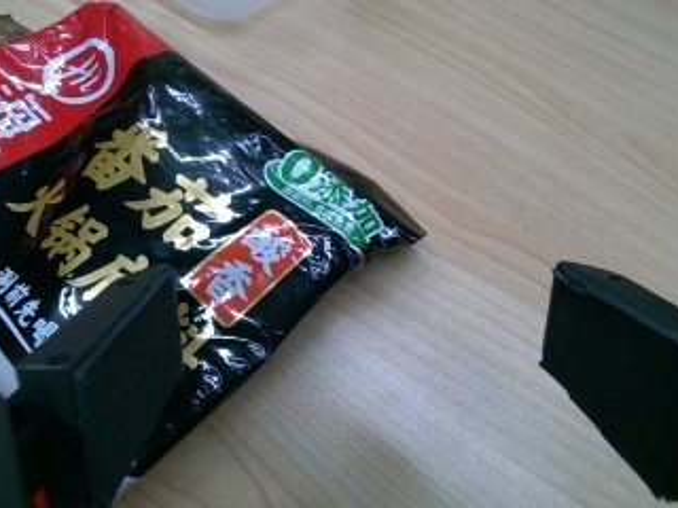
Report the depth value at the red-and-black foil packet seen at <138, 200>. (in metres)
Approximately 0.123 m.
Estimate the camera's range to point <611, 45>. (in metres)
Approximately 0.290 m.
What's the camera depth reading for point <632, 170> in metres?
Approximately 0.224 m.
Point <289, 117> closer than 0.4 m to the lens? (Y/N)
Y.
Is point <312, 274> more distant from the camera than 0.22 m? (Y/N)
N.
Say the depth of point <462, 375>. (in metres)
Approximately 0.149 m.
